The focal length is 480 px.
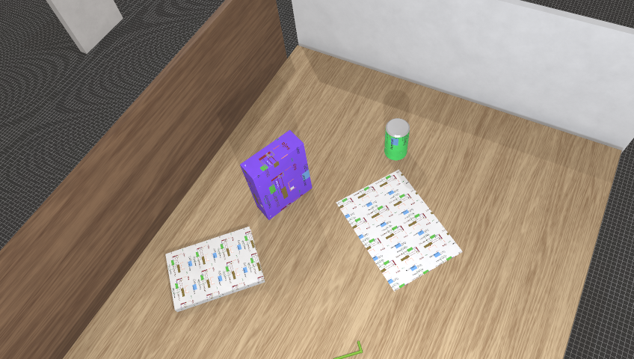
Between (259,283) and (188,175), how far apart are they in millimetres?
462

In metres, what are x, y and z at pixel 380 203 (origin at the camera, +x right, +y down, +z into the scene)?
(0.178, 0.068, 1.347)

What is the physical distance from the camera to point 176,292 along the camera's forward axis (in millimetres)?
1246

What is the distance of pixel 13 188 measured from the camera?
2503 millimetres

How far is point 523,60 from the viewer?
1.317 metres

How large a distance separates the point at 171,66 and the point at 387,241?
0.733m

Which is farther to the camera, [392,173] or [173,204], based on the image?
[173,204]

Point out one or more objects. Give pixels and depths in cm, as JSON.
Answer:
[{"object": "book", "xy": [214, 268], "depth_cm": 127.0}, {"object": "can", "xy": [396, 139], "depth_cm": 132.3}, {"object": "box", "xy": [278, 174], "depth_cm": 122.4}]

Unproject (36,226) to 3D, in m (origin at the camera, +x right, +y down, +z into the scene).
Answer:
(-0.615, 0.104, 1.060)

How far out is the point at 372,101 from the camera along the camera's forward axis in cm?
153.9

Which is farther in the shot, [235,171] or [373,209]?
[235,171]

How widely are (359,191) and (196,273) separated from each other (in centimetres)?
49.7

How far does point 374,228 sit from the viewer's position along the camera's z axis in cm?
131.0

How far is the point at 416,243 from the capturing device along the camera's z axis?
1.277 metres

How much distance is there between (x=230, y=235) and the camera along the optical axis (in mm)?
1315

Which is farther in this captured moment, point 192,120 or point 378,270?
point 192,120

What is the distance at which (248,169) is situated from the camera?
1176 mm

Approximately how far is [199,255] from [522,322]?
2.713ft
